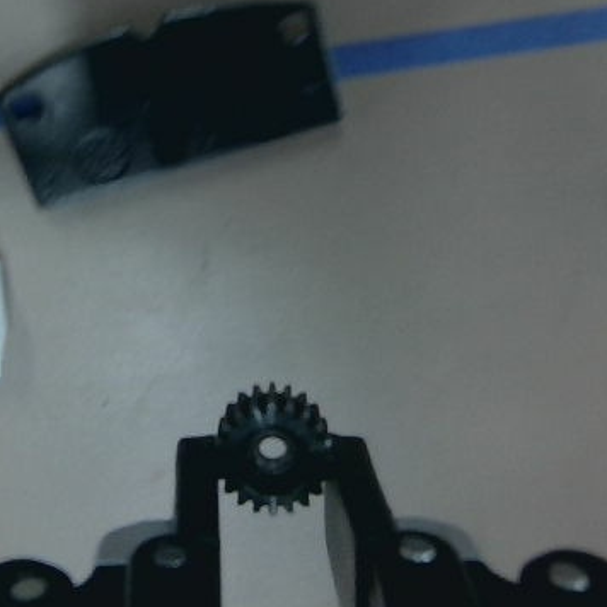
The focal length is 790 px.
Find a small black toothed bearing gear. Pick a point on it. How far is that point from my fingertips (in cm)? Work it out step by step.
Where the fingertips would meet: pixel (270, 486), depth ~ 16.0 cm
Small black toothed bearing gear: pixel (275, 442), depth ~ 14.9 cm
Forward = object depth - fingertip depth = 14.9 - 16.0 = -1.1 cm
Right of the fingertips ~ 0.0 cm
Down from the fingertips ~ -1.2 cm
Straight-line distance = sqrt(forward**2 + right**2 + down**2) = sqrt((-1.1)**2 + 0.0**2 + (-1.2)**2) = 1.6 cm
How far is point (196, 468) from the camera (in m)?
0.14
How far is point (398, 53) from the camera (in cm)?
22.9
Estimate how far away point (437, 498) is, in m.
0.28
